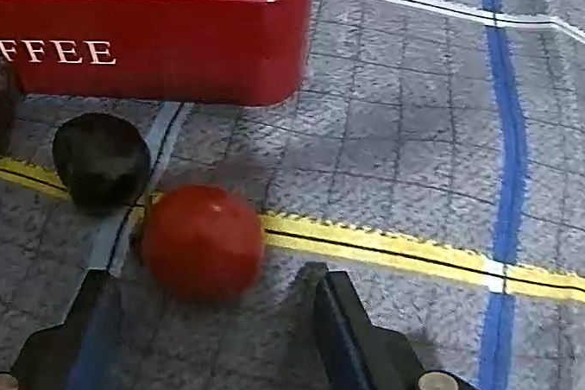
the red tomato near (x=203, y=242) grasp width (cm) = 3.0
estimated depth of the red tomato near (x=203, y=242) (cm) = 11.5
